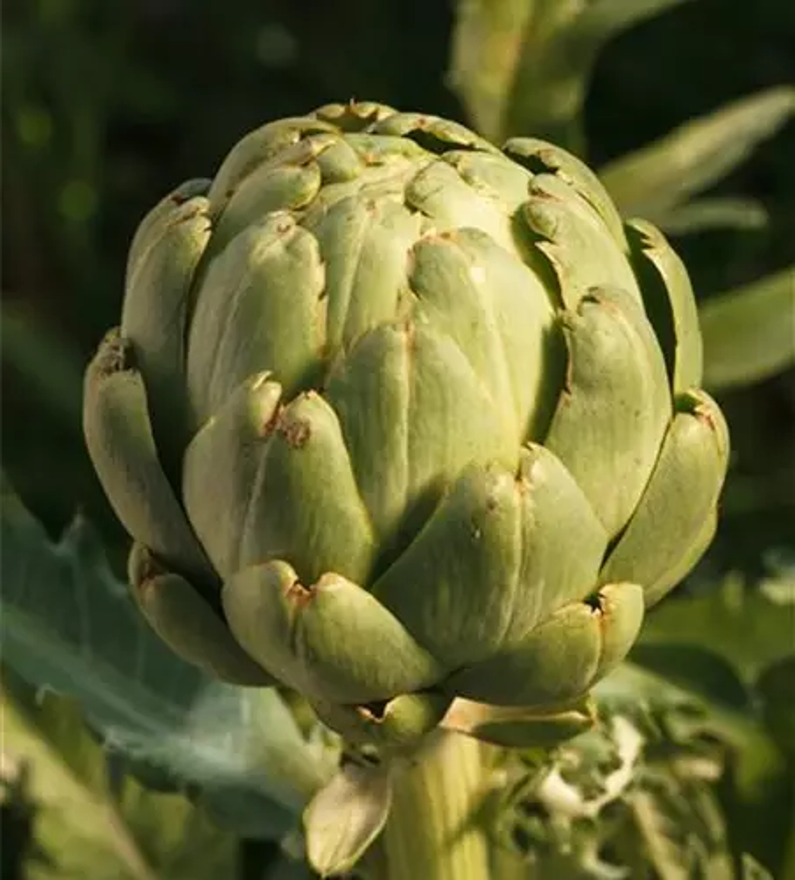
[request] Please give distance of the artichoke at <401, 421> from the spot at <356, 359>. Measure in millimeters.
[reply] 12 millimeters
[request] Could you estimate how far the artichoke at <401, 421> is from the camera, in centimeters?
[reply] 49.4 centimeters
